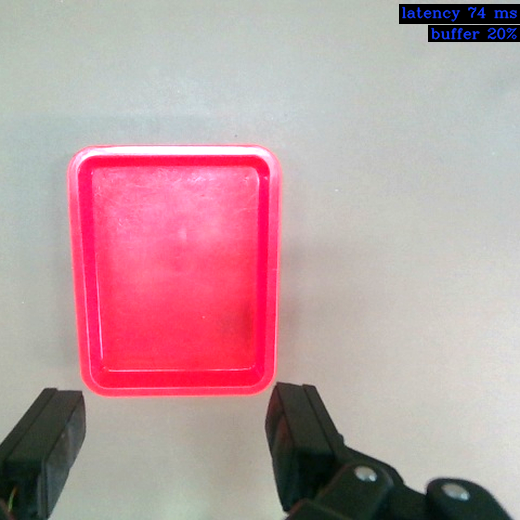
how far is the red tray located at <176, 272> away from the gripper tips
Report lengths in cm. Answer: 41.1 cm
